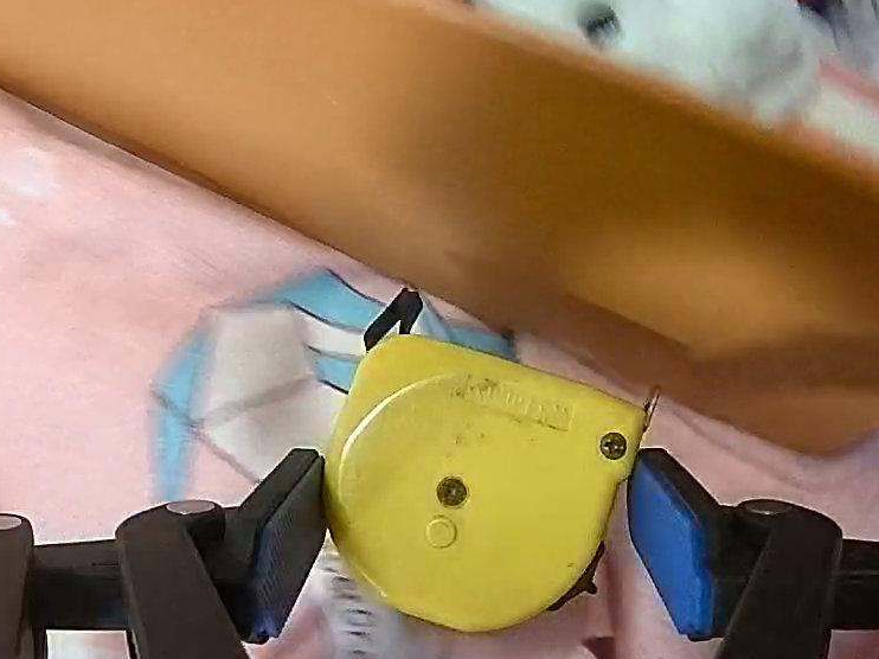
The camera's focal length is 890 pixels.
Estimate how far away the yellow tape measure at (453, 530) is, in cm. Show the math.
Actual span ≈ 4.3 cm
Opposite edges: (422, 622), (512, 361)
Span in the image = √((512 - 422)² + (622 - 361)²) = 276 px
Depth = focal length × actual span / span in the image = 890 × 4.3 / 276 = 13.9 cm
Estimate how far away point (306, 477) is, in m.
0.129
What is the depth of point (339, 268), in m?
0.217
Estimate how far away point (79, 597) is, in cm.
8.9
